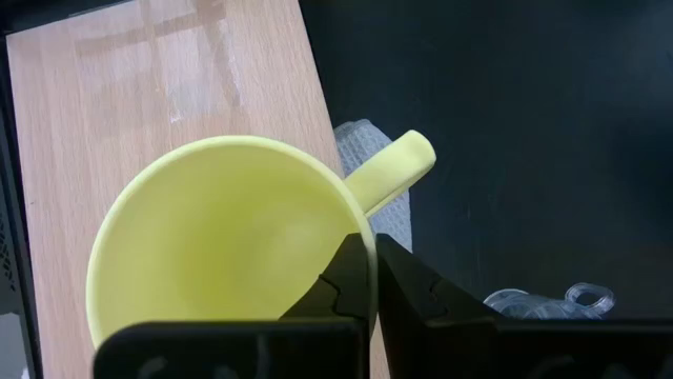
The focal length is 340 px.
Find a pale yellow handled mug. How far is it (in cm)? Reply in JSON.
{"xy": [229, 221], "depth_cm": 13.7}
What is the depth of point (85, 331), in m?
0.199
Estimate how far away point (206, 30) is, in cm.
22.6
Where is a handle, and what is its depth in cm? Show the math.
Location: (401, 163)
Edges: (379, 153), (405, 189)
Size in the image = √((405 - 379)² + (189 - 153)²) = 44 px
True size ≈ 1.5 cm
Distance from the camera = focal length · true size / size in the image = 340 · 1.5 / 44 = 11.6 cm
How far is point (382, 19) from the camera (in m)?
0.368
